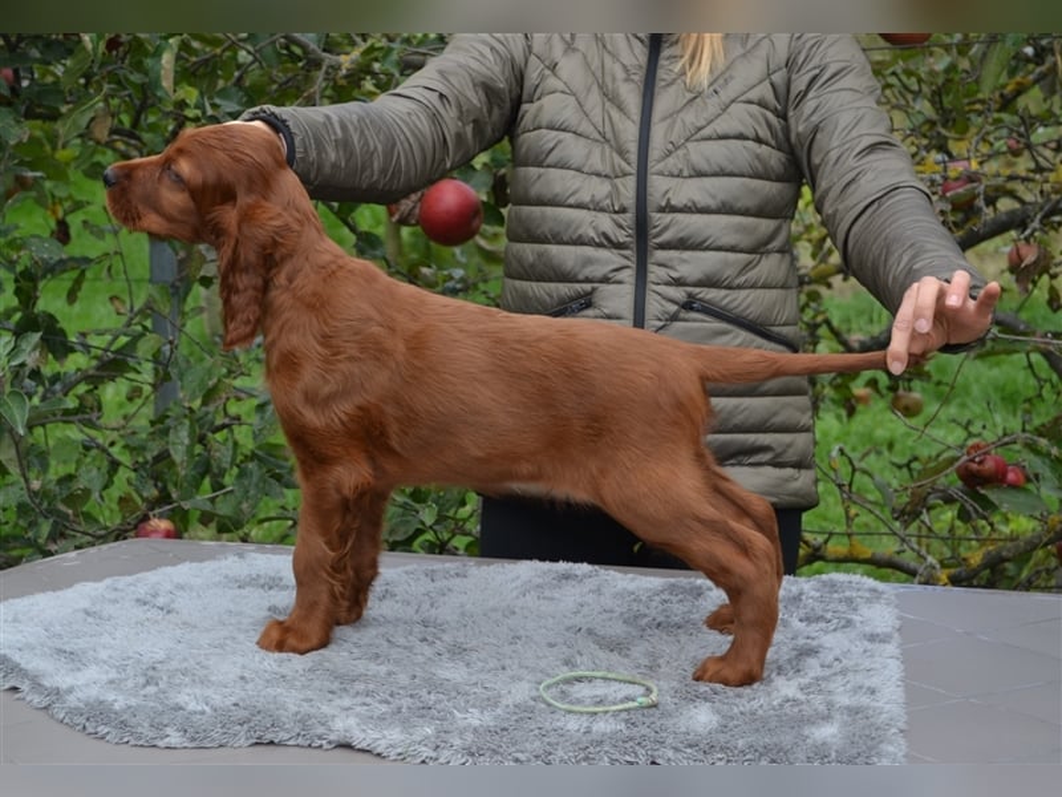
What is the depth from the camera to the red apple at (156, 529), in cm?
257.2
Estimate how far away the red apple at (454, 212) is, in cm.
231.1
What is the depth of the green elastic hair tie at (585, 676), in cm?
137.0
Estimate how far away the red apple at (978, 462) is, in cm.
285.4
